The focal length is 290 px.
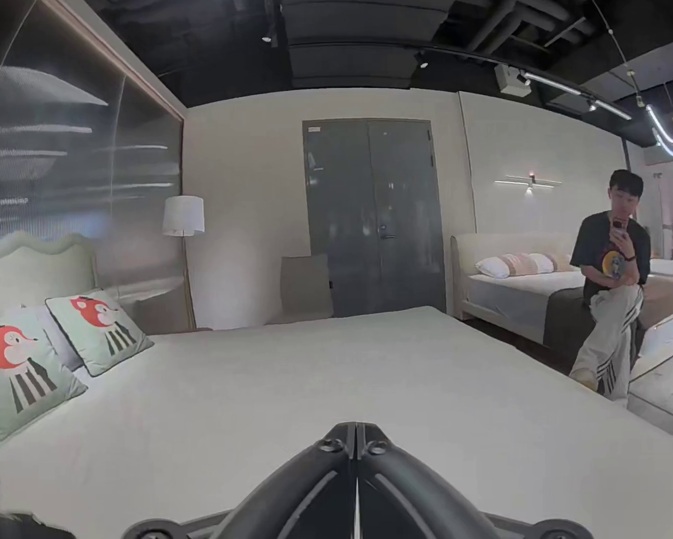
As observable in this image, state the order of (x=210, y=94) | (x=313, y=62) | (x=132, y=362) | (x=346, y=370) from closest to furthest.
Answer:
1. (x=346, y=370)
2. (x=132, y=362)
3. (x=313, y=62)
4. (x=210, y=94)

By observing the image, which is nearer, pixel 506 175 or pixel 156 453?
pixel 156 453

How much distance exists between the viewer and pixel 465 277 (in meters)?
2.83

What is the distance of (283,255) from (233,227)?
61.9cm

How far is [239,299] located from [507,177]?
341.9 cm

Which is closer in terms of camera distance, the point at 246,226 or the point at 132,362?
the point at 132,362

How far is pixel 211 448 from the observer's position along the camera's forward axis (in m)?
0.44

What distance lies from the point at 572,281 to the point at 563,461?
2124mm

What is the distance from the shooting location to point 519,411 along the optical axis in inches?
17.14

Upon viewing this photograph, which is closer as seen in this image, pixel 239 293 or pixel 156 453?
pixel 156 453

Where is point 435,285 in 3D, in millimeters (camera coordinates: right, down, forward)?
(1100, 162, 3092)

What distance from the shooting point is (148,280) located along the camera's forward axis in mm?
2098

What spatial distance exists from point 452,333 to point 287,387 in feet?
2.04

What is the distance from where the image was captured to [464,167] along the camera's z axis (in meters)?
3.03

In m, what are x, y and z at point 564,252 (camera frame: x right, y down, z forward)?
(2.790, -0.280, 2.819)

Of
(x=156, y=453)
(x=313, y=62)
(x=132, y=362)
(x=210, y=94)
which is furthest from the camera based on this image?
(x=210, y=94)

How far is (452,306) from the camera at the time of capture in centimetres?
307.7

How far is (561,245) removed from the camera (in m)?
2.89

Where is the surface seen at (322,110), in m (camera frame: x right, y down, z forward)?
(-0.190, -1.768, 2.923)

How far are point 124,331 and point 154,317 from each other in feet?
3.96

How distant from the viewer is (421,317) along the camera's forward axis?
1.26 m

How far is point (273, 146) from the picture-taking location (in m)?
2.92

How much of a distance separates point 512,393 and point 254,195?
2.92 meters
